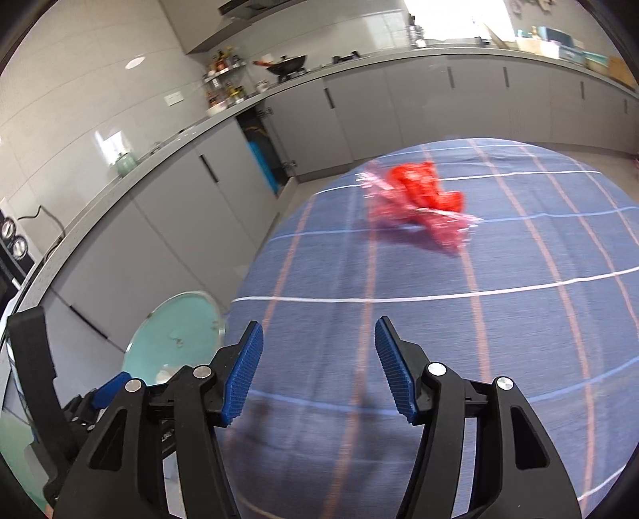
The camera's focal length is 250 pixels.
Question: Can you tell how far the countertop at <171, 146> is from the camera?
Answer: Around 29.2 inches.

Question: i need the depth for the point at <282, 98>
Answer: 54.4 inches or so.

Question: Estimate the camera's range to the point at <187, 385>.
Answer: The camera is 2.6 inches from the point at <187, 385>.

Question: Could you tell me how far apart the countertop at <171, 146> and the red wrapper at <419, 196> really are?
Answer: Estimated: 35.7 inches.

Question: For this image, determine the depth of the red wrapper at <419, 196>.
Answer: About 8.9 inches from the camera.

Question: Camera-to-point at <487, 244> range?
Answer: Close to 7.8 inches.

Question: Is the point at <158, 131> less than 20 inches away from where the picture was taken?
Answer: no

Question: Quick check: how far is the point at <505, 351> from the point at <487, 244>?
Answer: I get 4.4 inches.

